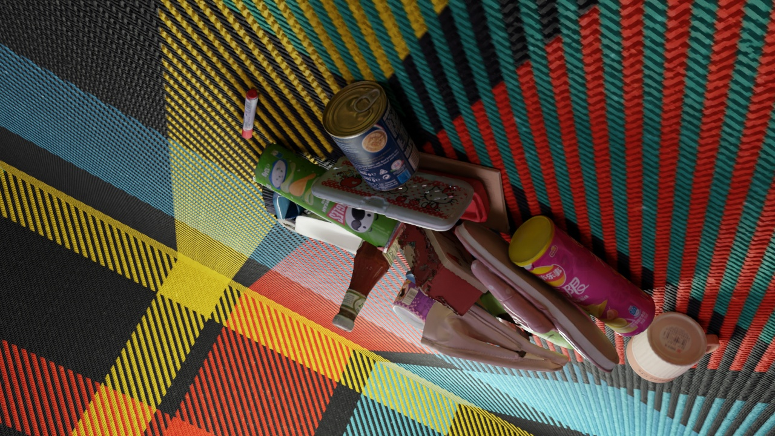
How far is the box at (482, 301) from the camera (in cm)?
100.6
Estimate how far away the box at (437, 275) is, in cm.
80.1
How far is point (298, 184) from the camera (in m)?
0.809
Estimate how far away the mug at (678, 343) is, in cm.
80.9
